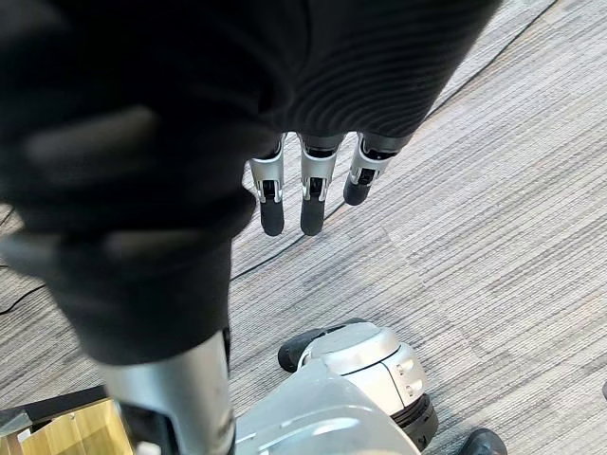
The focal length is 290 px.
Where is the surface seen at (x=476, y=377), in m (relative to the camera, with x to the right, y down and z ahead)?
(0.302, 0.229, 0.475)

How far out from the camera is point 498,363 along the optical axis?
472 millimetres

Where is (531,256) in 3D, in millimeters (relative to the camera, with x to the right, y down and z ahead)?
(411, 27, 495)

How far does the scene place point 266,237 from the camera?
60.2cm

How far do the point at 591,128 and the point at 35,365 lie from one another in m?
1.258

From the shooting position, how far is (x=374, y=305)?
1.740 feet

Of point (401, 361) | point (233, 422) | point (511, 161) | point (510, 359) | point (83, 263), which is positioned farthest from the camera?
point (511, 161)

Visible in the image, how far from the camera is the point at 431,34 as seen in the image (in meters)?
0.059

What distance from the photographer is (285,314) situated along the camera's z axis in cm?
56.0

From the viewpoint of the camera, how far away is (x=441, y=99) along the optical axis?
584mm

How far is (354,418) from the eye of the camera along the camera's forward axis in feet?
0.424

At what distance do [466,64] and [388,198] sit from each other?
0.332m

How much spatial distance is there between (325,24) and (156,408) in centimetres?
8.1

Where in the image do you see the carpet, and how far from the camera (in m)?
[492, 218], 0.520 m

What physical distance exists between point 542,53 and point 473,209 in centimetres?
36.3

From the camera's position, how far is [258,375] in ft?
1.795

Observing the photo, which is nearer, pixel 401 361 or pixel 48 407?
pixel 401 361

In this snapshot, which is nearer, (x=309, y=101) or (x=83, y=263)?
(x=83, y=263)
